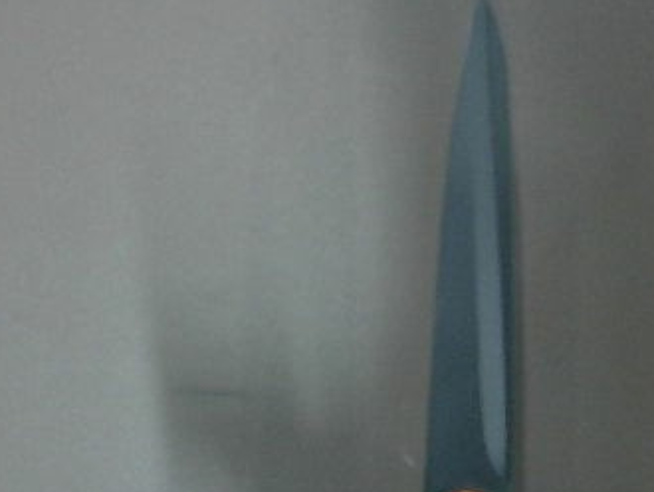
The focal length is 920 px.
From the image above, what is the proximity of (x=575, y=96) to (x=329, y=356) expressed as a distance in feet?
0.210

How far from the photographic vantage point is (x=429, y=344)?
16.6cm

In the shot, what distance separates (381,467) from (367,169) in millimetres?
55

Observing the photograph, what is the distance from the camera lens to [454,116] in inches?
6.35

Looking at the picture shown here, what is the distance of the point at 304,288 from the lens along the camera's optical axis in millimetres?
168

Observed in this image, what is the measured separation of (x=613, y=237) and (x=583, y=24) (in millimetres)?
38

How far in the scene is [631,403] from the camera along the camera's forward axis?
162 millimetres

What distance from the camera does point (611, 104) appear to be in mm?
159

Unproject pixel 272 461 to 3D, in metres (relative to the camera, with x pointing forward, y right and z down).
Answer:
(0.171, -0.010, 0.040)

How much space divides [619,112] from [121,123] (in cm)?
8.9

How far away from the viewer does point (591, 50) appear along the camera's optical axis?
159 millimetres

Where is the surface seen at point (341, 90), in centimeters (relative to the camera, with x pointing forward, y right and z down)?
(16.5, 0.3, -2.8)

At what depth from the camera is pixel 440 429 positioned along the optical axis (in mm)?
145

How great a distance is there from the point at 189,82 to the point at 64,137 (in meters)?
0.025

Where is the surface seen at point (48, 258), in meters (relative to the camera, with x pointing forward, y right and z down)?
(0.173, -0.051, 0.002)

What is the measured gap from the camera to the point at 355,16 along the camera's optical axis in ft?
0.536

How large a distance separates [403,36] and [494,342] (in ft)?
0.185

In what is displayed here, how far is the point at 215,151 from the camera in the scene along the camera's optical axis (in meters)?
0.168
